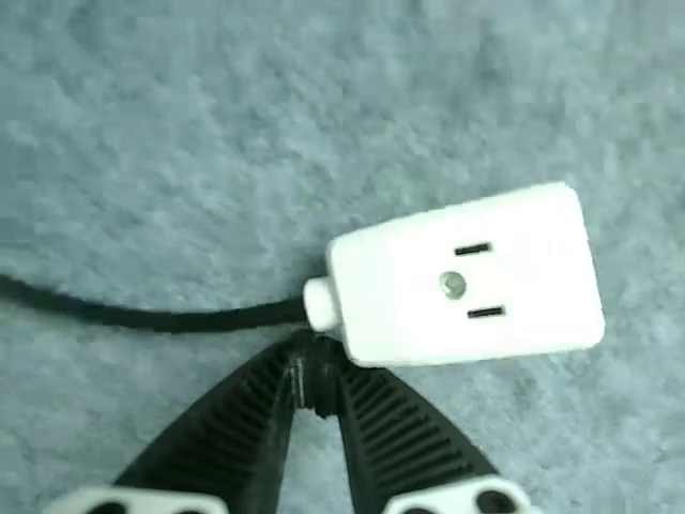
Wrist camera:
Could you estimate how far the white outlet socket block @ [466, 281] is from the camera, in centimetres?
8.8
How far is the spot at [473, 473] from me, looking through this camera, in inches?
3.3
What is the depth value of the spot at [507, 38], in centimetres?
9.5
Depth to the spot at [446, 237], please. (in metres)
0.087
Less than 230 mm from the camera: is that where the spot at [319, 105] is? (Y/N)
Y
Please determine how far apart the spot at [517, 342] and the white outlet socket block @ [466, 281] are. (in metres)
0.014
